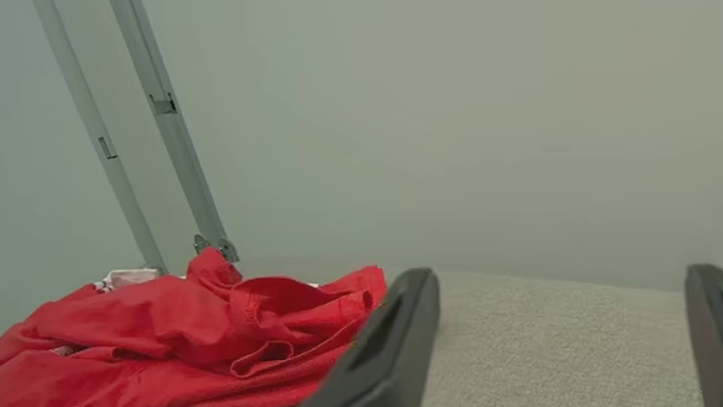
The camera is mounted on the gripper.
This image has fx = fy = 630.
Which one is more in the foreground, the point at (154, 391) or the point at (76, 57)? The point at (154, 391).
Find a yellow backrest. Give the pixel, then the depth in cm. Yellow backrest not found.
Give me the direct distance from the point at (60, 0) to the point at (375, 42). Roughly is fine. 45 cm.
